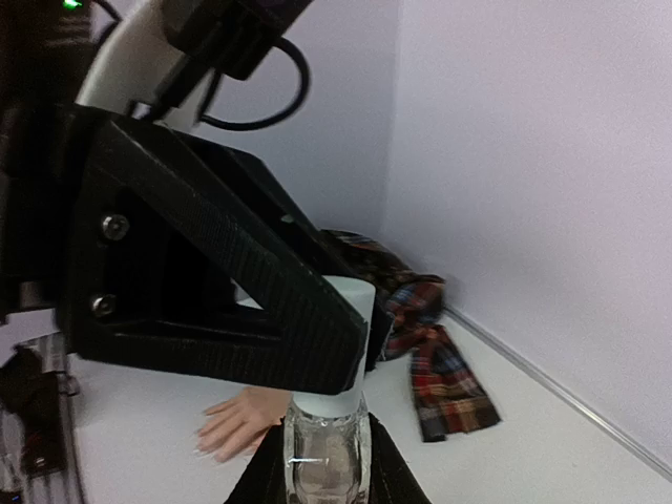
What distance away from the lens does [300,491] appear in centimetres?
7.0

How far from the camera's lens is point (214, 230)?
0.228ft

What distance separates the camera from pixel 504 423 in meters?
0.472

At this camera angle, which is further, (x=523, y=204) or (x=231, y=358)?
(x=523, y=204)

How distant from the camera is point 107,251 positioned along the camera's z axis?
7.4 cm

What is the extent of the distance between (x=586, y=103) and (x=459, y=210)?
326 millimetres

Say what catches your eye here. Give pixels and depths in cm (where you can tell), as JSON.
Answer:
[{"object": "sleeve", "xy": [446, 383], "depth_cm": 54.1}, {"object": "small clear bottle", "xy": [327, 466]}, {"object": "cap", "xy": [357, 293], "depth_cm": 7.4}]

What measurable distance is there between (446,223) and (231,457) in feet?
1.906

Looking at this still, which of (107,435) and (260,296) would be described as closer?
(260,296)

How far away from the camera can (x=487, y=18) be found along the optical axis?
500 mm

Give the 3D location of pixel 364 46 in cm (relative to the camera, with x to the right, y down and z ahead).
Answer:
(7.3, -41.5, 64.9)

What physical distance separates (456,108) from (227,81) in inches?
16.45

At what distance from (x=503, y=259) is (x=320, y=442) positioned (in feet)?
2.067

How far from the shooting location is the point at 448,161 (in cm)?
67.3

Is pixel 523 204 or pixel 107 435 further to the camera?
pixel 523 204

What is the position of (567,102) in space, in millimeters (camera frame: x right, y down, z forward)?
(365, -230, 438)

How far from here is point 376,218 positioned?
878 millimetres

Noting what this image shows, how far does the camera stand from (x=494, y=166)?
58.8cm
